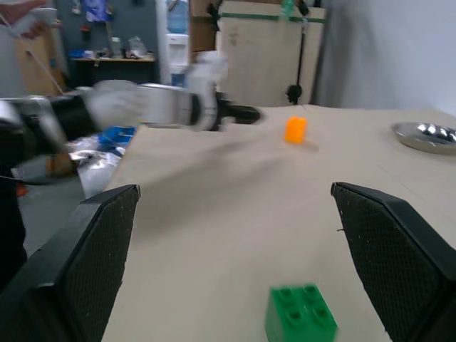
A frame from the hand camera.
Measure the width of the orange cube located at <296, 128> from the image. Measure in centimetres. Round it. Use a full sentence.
The estimated width of the orange cube located at <296, 128> is 4 centimeters.
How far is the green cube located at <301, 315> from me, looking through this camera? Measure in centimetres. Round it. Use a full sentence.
The green cube located at <301, 315> appears at a camera distance of 17 centimeters.
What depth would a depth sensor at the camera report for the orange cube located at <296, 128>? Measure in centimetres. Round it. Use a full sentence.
From where the picture was taken, the orange cube located at <296, 128> is about 53 centimeters away.
